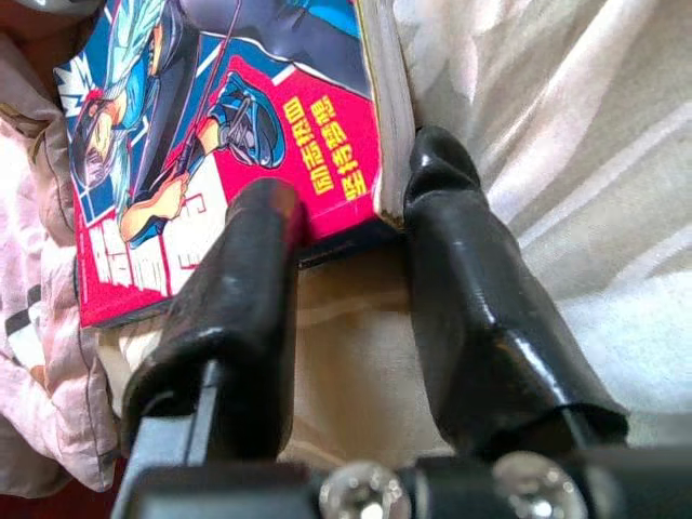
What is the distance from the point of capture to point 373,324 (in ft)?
0.32

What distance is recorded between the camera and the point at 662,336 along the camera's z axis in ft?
0.22

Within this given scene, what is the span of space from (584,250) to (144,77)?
0.17 m

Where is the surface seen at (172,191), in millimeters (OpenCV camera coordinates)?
(-58, -22, 145)

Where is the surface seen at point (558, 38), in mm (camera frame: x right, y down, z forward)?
(39, -39, 76)

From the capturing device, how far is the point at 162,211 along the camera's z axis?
0.15m

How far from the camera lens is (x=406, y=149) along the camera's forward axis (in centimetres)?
8.6

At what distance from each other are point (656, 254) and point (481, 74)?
0.05m

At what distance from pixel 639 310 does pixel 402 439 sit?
0.172 feet

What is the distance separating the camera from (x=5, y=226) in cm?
24.0

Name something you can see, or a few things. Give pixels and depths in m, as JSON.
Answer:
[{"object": "book", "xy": [226, 120], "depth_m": 0.123}]

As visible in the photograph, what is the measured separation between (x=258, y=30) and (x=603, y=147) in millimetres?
87

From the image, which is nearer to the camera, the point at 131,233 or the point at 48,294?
the point at 131,233

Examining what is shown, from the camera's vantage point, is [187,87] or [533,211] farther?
[187,87]

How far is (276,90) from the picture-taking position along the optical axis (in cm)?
10.6

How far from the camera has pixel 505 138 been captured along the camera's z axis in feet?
0.28

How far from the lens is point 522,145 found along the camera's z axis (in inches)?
3.25

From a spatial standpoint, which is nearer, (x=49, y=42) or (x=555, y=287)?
(x=555, y=287)
